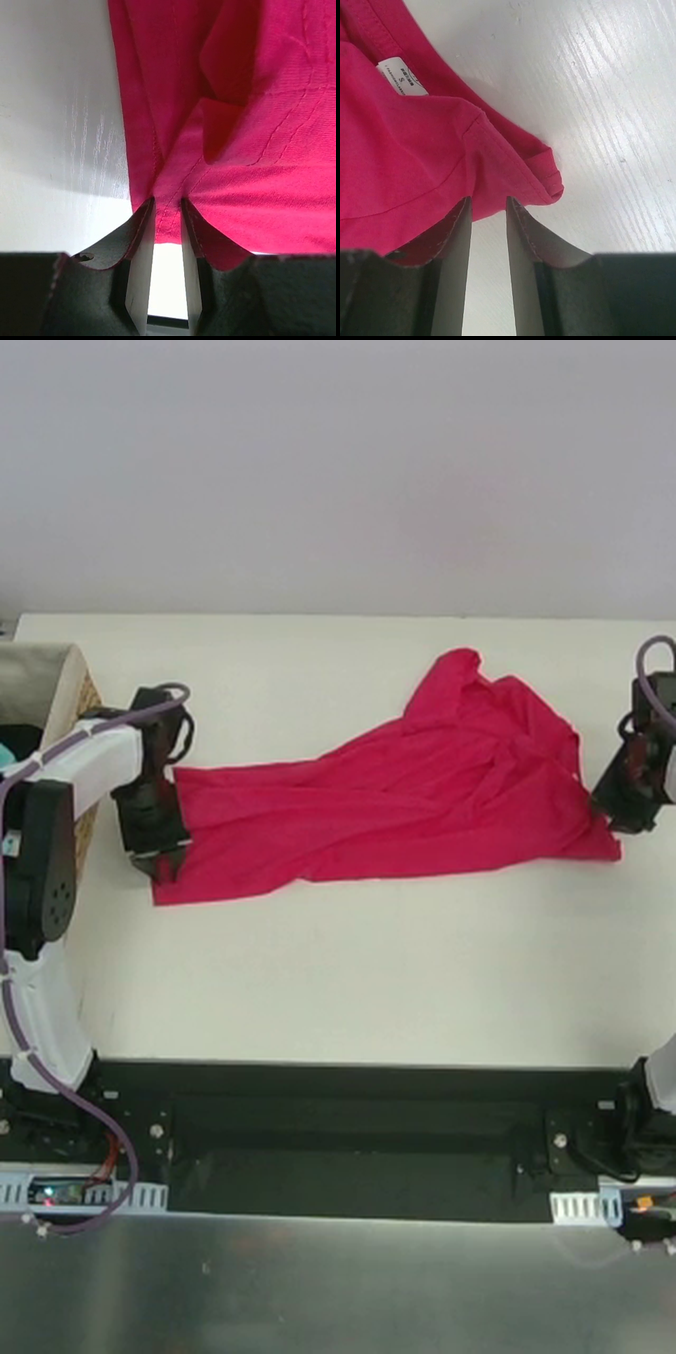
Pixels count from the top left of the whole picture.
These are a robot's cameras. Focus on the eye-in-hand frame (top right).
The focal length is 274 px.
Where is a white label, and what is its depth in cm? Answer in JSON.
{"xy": [402, 77], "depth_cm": 15.1}
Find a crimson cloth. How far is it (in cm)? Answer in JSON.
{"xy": [357, 154], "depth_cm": 18.5}
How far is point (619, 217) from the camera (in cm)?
19.7
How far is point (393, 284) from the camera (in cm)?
4.3
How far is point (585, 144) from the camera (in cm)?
17.7
